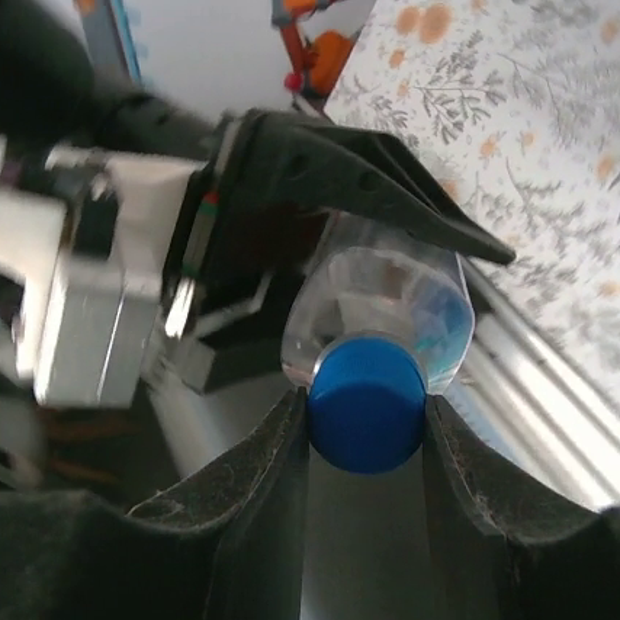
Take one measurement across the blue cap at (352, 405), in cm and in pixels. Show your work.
True size ≈ 2.8 cm
Edges: (307, 405), (424, 405)
Apparent size = 424 - 307 = 117 px
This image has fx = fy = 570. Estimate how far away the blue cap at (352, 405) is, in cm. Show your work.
Depth = focal length * true size / apparent size = 570 * 2.8 / 117 = 13.6 cm
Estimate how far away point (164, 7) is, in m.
0.588
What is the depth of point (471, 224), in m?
0.238
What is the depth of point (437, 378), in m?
0.183
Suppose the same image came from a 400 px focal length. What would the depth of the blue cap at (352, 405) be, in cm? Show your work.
Depth = focal length * true size / apparent size = 400 * 2.8 / 117 = 9.6 cm
